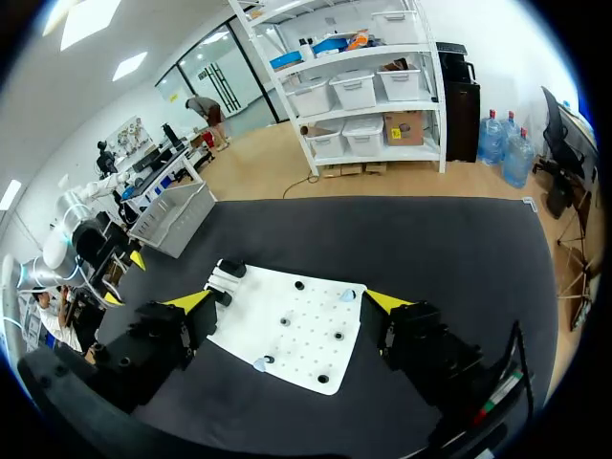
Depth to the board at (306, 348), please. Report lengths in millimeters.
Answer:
It's roughly 229mm from the lens.
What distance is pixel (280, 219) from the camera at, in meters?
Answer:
About 0.432m from the camera.
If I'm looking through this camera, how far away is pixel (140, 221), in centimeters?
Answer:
The camera is 62.2cm from pixel (140, 221).
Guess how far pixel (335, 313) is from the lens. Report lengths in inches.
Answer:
Close to 9.8in.
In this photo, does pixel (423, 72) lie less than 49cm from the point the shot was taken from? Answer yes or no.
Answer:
No
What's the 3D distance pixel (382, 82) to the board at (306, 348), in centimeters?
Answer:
Estimated: 146.2cm.
